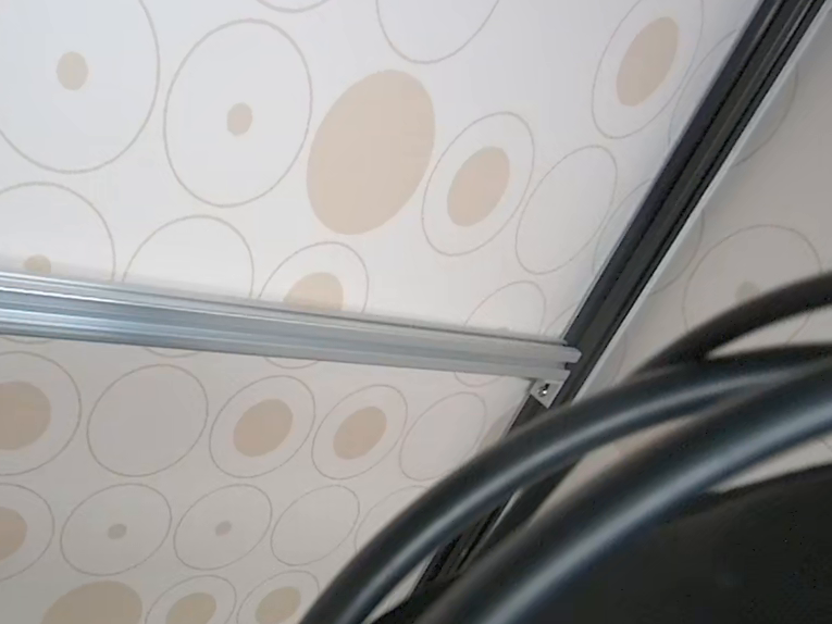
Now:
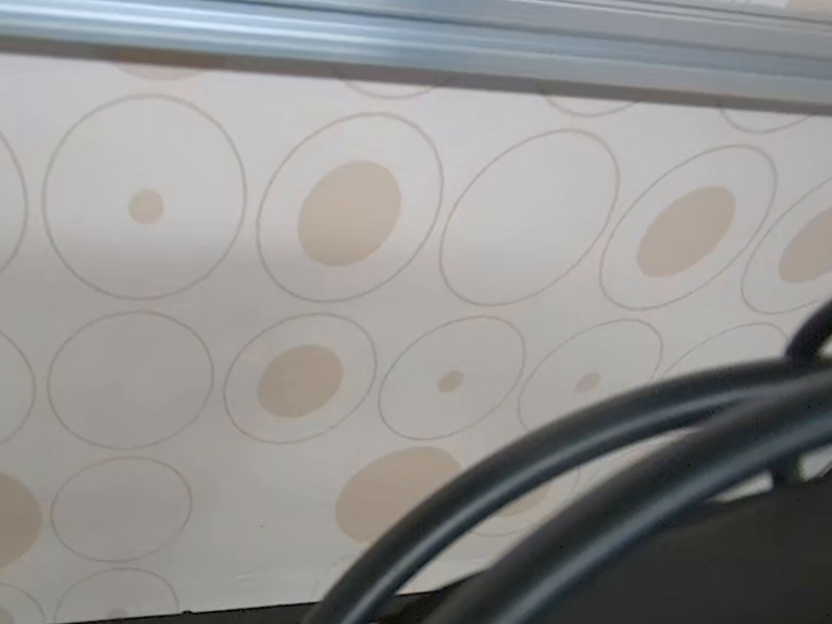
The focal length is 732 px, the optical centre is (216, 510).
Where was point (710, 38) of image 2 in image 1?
[231, 320]
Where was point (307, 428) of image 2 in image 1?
[2, 571]
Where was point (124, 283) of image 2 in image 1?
out of view
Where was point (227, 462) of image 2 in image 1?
out of view
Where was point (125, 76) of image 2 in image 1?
out of view
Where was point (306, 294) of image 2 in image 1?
out of view
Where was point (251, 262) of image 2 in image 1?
out of view
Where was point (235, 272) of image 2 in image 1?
out of view
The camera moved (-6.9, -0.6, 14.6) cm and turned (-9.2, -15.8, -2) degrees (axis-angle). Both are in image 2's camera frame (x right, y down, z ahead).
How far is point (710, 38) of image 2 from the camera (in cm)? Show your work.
Match in image 1: (231, 320)
Lens distortion: small, but non-square pixels can throw off triangulation
Depth by eye ≈ 33.6 cm
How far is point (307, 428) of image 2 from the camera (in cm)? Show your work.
Match in image 1: (2, 571)
Lens distortion: small
Corrected for the turn = (2, 571) rotated by (9.2, 15.8, 2) degrees = (210, 449)
Parallax in x = 210 - 307 = -97 px
Pixels from centre = 210 - 216 = -6 px
Depth = (focal length · move right - pixels from centre · move ahead) / parallax = (732 · (-6.9) - (-6) · 14.6) / (-97) = (-5050.8 - (-87.6)) / (-97) = -4963.2 / (-97) = 51.2 cm
